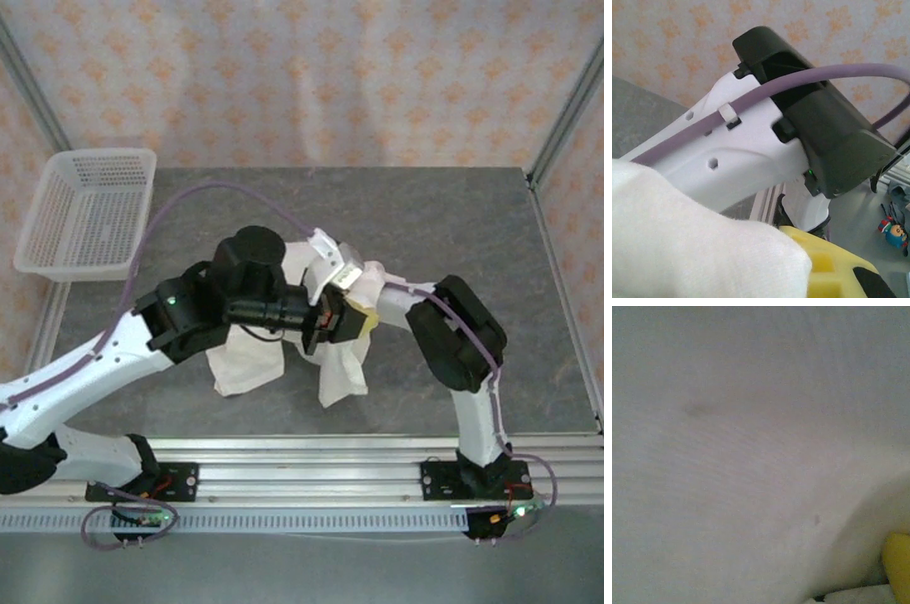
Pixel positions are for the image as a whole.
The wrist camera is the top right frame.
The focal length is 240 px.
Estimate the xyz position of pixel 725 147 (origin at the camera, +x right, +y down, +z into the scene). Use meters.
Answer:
(-0.018, 0.000, 0.126)

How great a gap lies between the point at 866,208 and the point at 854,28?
45.2cm

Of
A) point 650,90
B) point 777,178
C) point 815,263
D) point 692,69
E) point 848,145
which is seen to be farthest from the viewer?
point 650,90

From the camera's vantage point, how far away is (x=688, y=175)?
5.02 inches

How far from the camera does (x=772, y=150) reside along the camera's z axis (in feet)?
0.387

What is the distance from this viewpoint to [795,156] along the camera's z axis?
12.0 cm

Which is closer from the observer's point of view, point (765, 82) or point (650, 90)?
point (765, 82)

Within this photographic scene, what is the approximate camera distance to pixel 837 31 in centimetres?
51.8

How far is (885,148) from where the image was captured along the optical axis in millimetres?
124

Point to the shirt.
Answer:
[672, 236]

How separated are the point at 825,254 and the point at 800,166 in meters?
0.056

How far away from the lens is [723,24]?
0.562 meters

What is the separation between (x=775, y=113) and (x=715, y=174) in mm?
43

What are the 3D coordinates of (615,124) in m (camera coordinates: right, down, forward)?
(-0.321, -0.054, 0.553)

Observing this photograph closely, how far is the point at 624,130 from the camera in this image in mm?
551

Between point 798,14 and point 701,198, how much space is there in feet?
1.670

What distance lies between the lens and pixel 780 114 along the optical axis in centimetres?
12.3

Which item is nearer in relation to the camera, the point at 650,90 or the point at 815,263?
the point at 815,263
